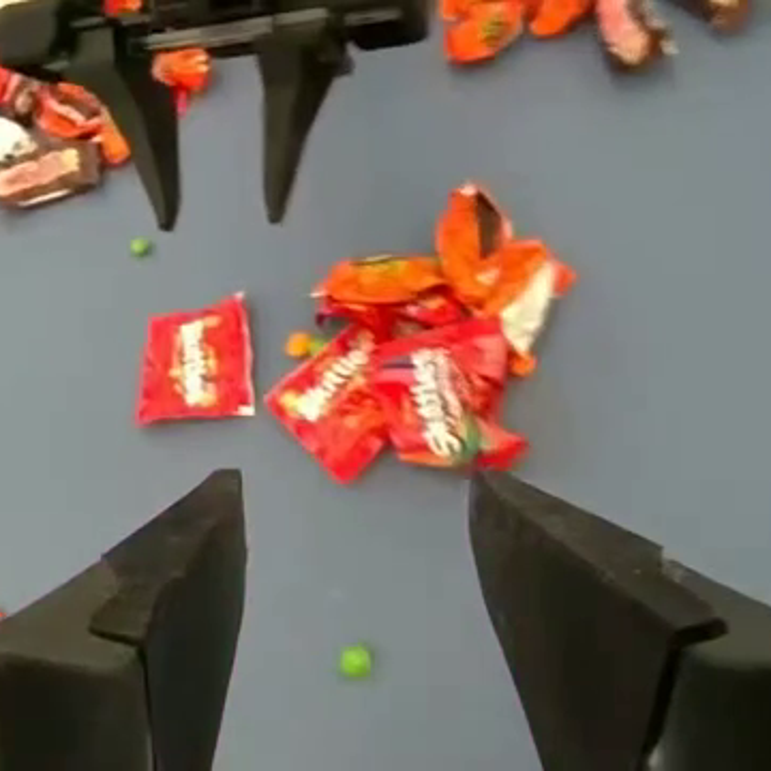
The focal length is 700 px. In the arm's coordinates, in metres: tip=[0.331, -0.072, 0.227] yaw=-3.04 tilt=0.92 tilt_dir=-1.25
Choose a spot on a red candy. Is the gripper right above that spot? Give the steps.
Red candy: at (195, 356)
Going straight down, the gripper lands at: (469, 702)
Gap right in the picture ≈ -0.139 m
Gap up in the picture ≈ 0.202 m
Picture right, in the arm's axes = (cos(yaw), sin(yaw)) = (cos(-3.04), sin(-3.04)) = (-0.995, -0.101)
Picture up, in the arm's axes = (-sin(yaw), cos(yaw)) = (0.101, -0.995)
Move = gap right × picture right + gap up × picture up = -0.139 × (-0.995, -0.101) + 0.202 × (0.101, -0.995) = (0.159, -0.187) m
Goal = tip + move = (0.331, -0.072) + (0.159, -0.187) = (0.490, -0.259) m
Distance to move = √(0.159² + (-0.187)²) = 0.245 m
Lined up (within 0.02 m)? 0.245 ≥ 0.02, so no
